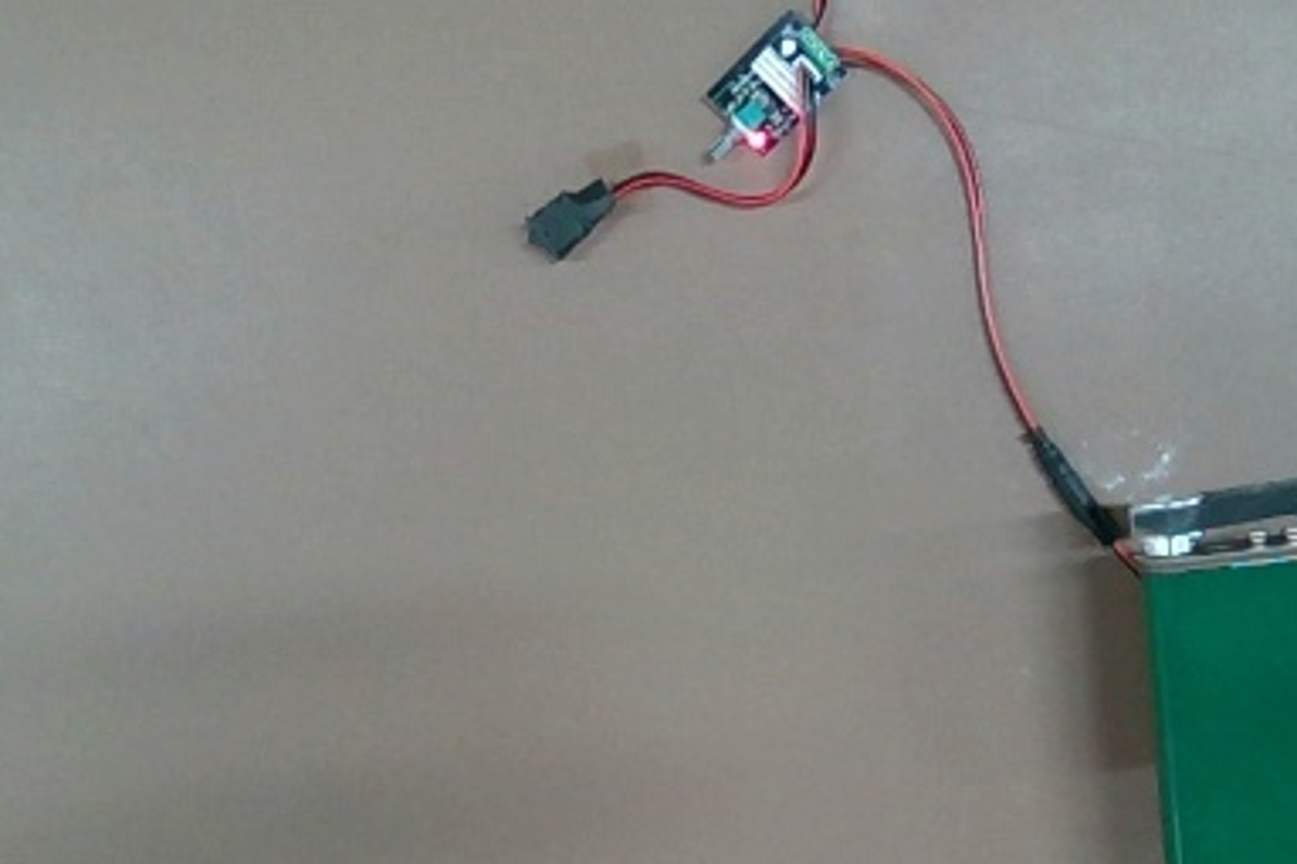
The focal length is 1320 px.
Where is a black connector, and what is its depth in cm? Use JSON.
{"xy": [570, 218], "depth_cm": 54.8}
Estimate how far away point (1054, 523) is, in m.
0.568
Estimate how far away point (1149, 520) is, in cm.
50.3
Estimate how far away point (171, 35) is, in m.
0.556
